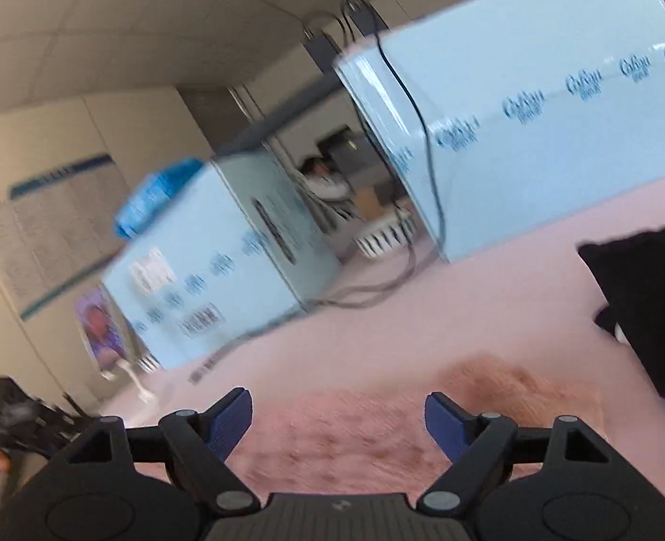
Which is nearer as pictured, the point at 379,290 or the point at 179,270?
the point at 379,290

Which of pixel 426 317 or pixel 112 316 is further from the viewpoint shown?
pixel 112 316

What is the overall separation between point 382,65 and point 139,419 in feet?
2.181

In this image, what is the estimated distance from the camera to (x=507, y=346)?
22.5 cm

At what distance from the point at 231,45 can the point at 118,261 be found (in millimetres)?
3186

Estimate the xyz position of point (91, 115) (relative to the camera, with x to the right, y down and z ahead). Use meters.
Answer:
(-1.857, -1.263, 2.093)

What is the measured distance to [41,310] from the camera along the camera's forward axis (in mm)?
1444

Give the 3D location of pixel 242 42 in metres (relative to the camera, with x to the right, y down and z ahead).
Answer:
(-0.893, -2.312, 2.943)

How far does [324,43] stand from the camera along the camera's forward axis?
1.499 feet

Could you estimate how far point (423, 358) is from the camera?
27.3 cm

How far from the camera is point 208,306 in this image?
0.632m

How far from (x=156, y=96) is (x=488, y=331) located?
11.519 ft

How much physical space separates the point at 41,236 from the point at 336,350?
2.114m

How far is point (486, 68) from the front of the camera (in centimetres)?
32.1

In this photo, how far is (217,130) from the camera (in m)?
3.407

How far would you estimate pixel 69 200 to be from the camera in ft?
5.884

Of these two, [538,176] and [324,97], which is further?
[324,97]
